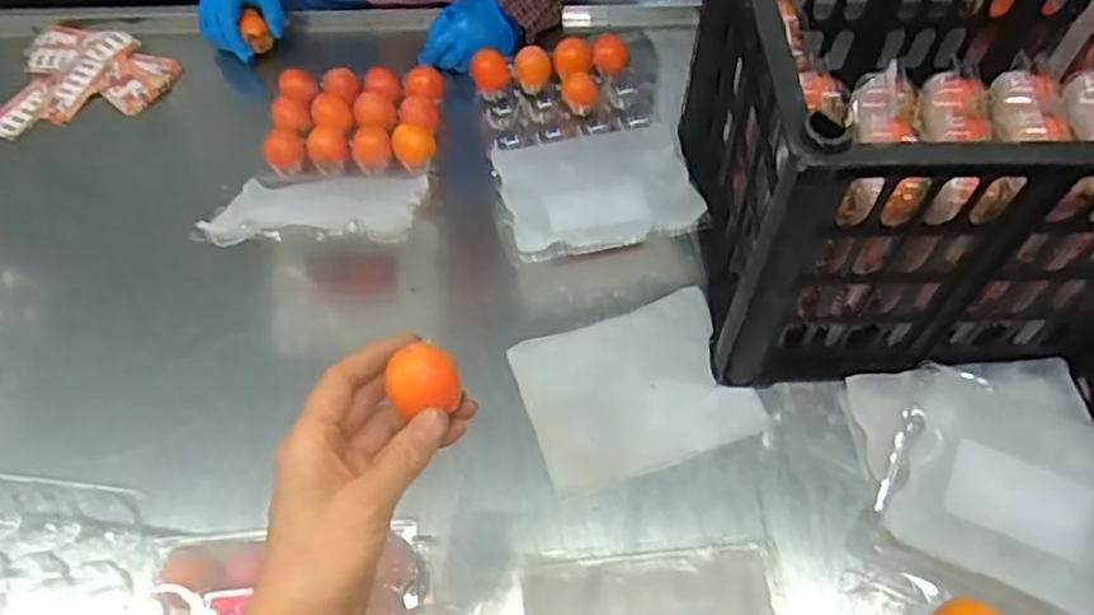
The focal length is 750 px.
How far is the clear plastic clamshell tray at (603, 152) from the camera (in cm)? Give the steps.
Endpoints: (484, 113), (686, 79)
Physical span ≈ 21.8 cm
Span in the image = √((686 − 484)² + (113 − 79)²) = 205 px
Depth = focal length × physical span ÷ span in the image = 750 × 21.8 ÷ 205 = 79.8 cm
